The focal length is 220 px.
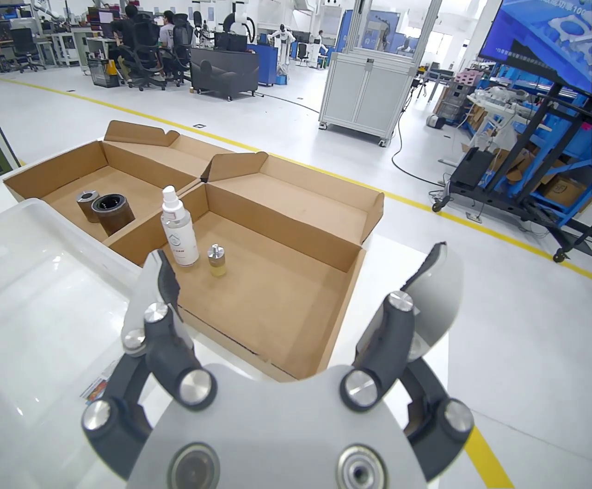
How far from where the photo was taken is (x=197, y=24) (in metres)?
3.10

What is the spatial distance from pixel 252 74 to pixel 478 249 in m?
3.54

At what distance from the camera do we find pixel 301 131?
8.186 feet

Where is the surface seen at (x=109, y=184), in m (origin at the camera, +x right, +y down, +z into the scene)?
(-0.408, -0.113, 0.492)

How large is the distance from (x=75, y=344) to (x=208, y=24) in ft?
14.93

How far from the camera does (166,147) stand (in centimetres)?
66.2

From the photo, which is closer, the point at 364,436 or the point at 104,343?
the point at 364,436

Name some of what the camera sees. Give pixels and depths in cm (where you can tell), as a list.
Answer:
- dark ring-shaped cylinder (113, 214)
- small metal-capped fitting (216, 261): 33.5 cm
- white spray bottle (179, 231): 31.3 cm
- silver-topped cylinder (86, 204)
- clear plastic bin (42, 217)

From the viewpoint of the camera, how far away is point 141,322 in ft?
0.27

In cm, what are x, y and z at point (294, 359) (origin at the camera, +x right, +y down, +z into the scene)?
(0.7, 16.1, 28.2)

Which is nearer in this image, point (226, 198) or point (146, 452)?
point (146, 452)

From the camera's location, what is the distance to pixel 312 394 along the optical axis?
5.6 cm

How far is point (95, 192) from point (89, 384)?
32.2 cm

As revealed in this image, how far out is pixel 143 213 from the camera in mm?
441

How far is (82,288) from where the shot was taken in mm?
321

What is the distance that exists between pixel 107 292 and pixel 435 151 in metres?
3.21

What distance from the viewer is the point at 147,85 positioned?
3412mm

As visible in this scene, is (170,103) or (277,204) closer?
(277,204)
